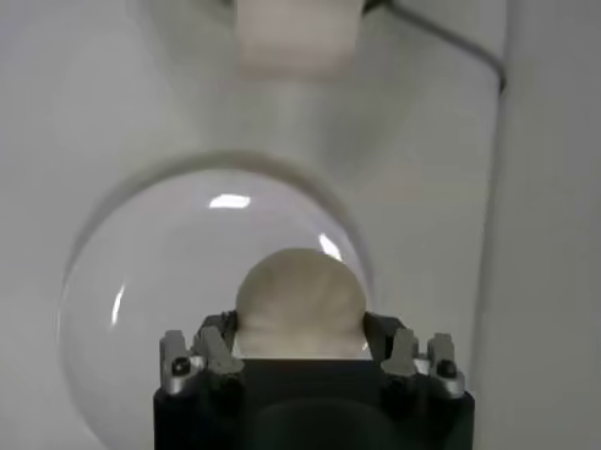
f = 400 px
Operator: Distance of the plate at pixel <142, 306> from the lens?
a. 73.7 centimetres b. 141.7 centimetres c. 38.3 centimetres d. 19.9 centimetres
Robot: c. 38.3 centimetres
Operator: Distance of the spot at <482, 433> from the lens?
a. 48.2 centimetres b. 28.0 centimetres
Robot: a. 48.2 centimetres
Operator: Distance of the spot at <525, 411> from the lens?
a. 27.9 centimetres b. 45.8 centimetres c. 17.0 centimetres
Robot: b. 45.8 centimetres
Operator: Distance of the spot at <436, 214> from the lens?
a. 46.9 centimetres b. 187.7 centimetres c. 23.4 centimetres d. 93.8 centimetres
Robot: a. 46.9 centimetres
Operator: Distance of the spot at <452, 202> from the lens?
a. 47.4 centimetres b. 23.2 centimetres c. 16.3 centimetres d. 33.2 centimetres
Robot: a. 47.4 centimetres
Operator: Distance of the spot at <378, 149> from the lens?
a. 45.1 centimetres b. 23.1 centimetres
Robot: a. 45.1 centimetres
